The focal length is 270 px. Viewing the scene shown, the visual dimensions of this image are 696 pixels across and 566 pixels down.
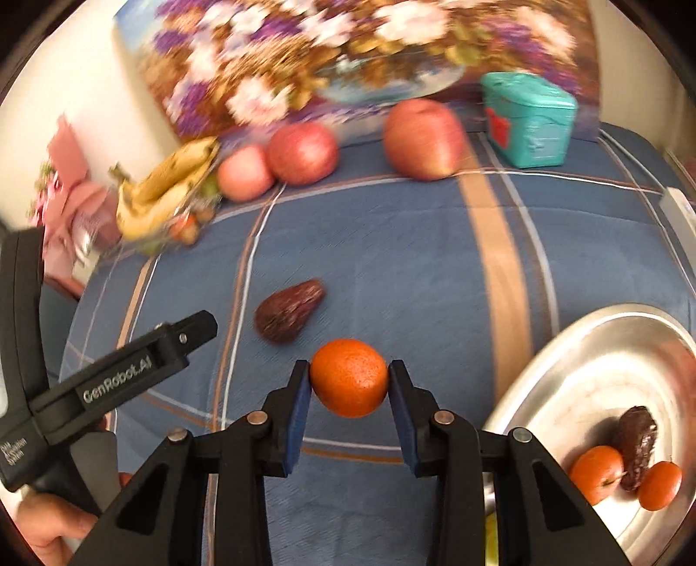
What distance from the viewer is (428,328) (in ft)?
0.532

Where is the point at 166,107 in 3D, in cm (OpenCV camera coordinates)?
(-25.9, -27.5, 24.1)

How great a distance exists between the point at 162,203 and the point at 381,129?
0.928 feet

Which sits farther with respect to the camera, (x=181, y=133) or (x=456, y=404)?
(x=181, y=133)

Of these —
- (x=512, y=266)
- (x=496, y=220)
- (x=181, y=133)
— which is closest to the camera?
(x=512, y=266)

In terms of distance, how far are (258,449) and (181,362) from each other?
4.9cm

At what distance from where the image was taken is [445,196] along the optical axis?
0.673 feet

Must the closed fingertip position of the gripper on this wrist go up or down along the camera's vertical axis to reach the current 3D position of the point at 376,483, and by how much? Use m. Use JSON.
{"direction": "down", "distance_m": 0.073}

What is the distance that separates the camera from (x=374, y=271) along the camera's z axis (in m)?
0.192

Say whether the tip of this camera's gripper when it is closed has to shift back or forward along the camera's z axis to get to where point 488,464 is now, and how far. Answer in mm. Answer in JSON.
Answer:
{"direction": "back", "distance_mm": 66}

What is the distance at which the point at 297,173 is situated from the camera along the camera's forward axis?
25.3 cm

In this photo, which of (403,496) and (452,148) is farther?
(452,148)

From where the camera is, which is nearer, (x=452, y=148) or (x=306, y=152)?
(x=452, y=148)

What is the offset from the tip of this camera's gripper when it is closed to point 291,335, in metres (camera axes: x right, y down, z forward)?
(-0.040, -0.012, 0.051)

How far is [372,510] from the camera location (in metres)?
0.123

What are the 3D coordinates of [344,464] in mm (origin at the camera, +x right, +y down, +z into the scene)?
(-2, 102, 142)

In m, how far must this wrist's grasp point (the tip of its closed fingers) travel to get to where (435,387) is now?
0.056

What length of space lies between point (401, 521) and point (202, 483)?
11.9 cm

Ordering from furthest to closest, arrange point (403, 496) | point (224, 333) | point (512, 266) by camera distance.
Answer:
point (224, 333) > point (512, 266) > point (403, 496)

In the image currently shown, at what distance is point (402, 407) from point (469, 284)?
0.107 metres

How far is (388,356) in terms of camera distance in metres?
0.164

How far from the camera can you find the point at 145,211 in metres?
0.284

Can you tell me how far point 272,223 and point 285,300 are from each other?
11.4cm

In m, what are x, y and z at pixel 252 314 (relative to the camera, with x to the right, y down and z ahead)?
(-0.079, 0.013, 0.214)

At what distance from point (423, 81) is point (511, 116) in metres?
0.109

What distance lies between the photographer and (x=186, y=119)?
0.262 meters

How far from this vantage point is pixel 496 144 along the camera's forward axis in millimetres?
220
